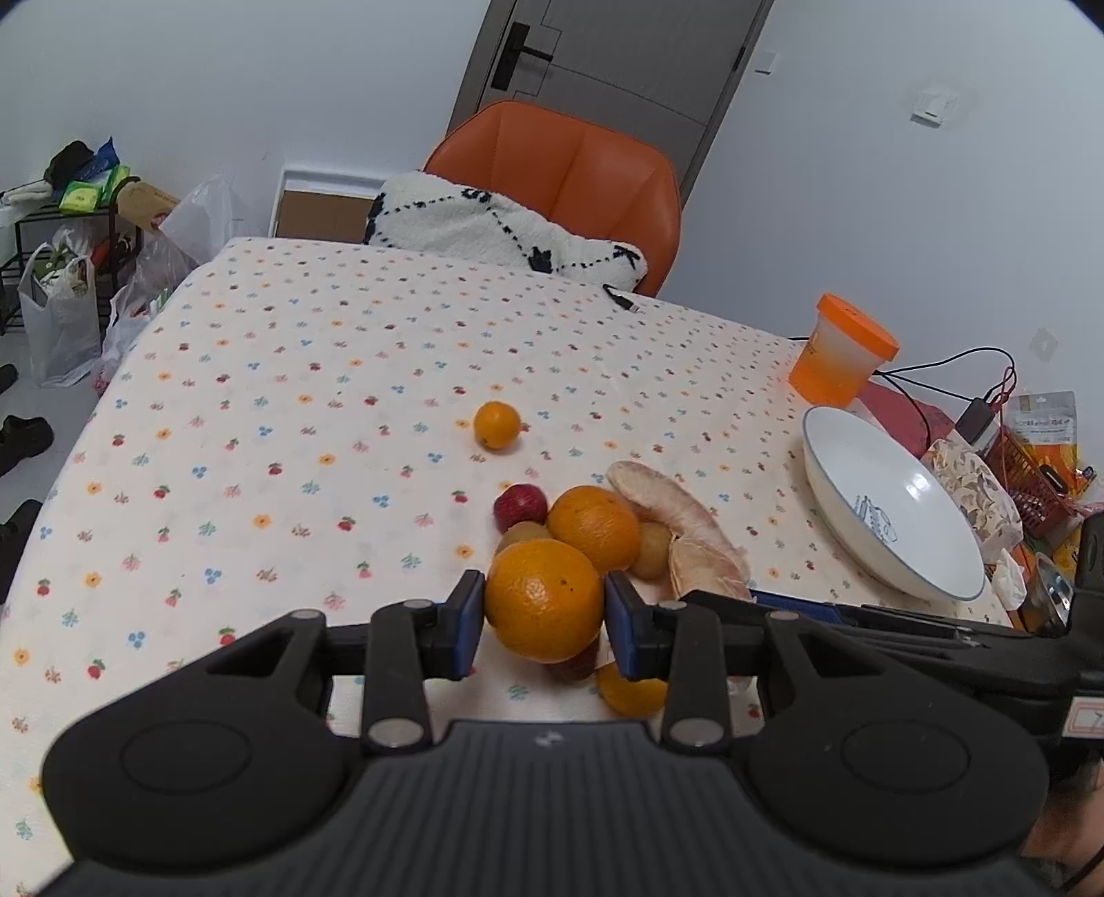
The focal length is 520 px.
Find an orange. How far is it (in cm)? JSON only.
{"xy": [542, 596], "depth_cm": 13.8}
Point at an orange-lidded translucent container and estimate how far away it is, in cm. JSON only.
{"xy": [849, 343], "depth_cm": 45.0}
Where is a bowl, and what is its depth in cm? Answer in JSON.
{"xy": [880, 499], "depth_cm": 38.3}
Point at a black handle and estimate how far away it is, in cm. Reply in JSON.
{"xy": [515, 41], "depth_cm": 117.7}
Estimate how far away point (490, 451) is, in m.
0.276
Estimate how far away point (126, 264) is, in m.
1.142
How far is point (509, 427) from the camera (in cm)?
27.1
